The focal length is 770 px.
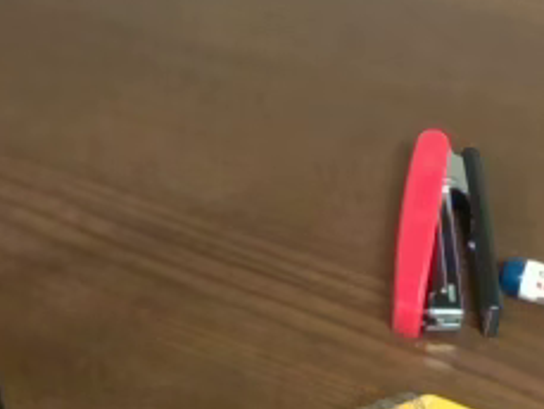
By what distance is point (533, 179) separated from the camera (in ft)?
1.16

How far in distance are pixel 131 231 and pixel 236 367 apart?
85 mm

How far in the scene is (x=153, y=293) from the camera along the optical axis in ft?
1.05

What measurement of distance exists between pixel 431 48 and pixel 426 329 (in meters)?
0.20

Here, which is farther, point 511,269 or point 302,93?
point 302,93

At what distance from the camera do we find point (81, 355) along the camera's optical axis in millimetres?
300

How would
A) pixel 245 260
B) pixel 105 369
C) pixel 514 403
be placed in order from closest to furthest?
pixel 514 403 < pixel 105 369 < pixel 245 260

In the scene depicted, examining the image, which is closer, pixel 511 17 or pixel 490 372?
pixel 490 372

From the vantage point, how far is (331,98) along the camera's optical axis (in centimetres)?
40.8

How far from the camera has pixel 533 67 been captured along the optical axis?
0.42 m

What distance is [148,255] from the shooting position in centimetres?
33.4

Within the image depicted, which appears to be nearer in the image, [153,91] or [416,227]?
[416,227]

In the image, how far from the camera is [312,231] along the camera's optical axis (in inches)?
13.31

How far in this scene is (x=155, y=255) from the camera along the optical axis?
334mm

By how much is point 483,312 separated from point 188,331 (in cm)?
11.2

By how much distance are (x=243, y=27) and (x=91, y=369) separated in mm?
241

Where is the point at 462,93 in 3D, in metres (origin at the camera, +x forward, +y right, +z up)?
(0.407, 0.103, 0.060)

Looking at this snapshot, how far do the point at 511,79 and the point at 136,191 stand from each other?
0.691 ft

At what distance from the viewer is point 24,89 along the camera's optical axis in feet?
1.40

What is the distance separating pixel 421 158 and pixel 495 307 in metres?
0.08

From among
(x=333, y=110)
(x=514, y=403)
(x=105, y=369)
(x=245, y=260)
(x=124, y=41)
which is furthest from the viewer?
(x=124, y=41)

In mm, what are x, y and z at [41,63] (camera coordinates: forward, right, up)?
(442, -126, 79)

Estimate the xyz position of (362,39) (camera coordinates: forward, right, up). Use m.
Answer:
(0.451, 0.054, 0.099)
